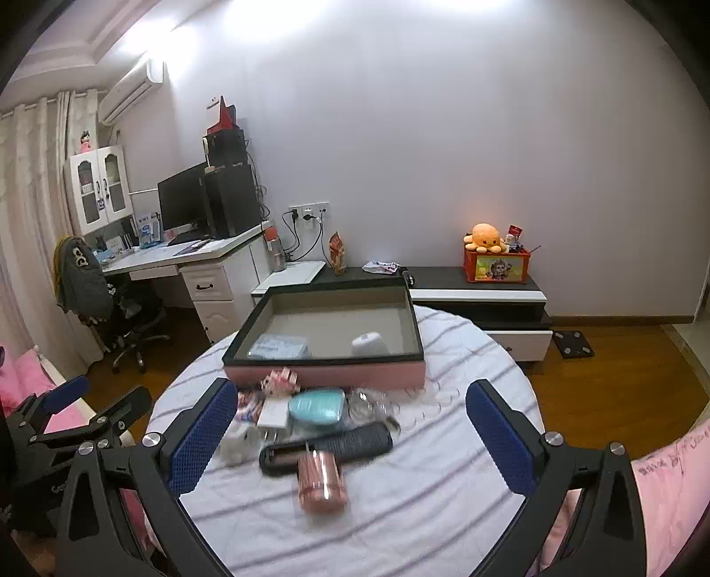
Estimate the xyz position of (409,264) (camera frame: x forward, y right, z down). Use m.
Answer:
(1.527, 0.337, -0.229)

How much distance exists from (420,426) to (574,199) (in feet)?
5.30

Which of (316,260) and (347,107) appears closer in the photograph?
(347,107)

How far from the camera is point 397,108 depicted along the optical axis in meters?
1.12

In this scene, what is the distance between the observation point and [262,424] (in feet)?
0.99

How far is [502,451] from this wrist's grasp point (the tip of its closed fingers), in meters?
0.08

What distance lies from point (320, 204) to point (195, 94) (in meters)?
1.26

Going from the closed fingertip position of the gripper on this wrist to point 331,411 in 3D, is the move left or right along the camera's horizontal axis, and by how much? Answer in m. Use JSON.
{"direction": "left", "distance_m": 0.023}

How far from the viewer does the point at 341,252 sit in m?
1.49

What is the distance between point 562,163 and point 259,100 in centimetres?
176.0

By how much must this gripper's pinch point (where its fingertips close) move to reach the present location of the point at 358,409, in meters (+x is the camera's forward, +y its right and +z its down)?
(0.202, 0.009, 0.096)

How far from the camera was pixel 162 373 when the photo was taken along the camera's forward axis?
4.910ft

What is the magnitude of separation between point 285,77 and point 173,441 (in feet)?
5.64

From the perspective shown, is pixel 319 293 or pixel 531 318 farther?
pixel 531 318

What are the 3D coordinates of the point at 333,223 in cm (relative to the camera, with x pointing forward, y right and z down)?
(151.0, -9.2, -46.3)

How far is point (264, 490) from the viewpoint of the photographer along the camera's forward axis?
0.23 m

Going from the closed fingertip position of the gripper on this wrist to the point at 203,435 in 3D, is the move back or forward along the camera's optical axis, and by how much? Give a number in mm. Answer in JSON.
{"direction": "back", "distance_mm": 52}

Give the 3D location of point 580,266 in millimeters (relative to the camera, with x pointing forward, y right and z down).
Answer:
(1241, 1434, -239)

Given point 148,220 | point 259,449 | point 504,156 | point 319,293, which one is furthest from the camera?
point 148,220

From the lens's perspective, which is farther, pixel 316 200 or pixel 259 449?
pixel 316 200

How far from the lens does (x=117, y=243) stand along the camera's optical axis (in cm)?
175.5

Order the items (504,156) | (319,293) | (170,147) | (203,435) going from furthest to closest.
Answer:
1. (170,147)
2. (504,156)
3. (319,293)
4. (203,435)

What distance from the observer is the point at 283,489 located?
0.776 ft

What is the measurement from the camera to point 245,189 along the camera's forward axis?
1.34m

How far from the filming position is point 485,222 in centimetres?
131.2

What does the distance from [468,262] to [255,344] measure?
46.12 inches

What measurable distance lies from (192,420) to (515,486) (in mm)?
108
